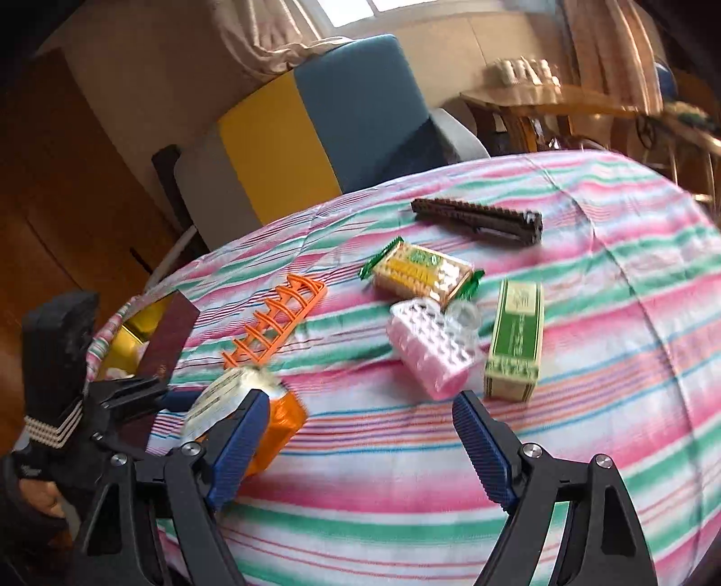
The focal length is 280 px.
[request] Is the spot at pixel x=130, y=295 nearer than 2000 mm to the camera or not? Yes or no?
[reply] yes
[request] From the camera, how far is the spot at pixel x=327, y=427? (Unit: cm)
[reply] 18.0 cm or so.
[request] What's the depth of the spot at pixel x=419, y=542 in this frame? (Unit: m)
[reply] It's roughly 0.108 m from the lens.
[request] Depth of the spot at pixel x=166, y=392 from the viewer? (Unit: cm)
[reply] Looks like 17.2 cm.
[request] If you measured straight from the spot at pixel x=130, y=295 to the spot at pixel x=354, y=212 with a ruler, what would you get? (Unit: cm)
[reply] I'd say 148.0 cm.
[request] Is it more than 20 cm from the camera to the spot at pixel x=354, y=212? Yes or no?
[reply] yes
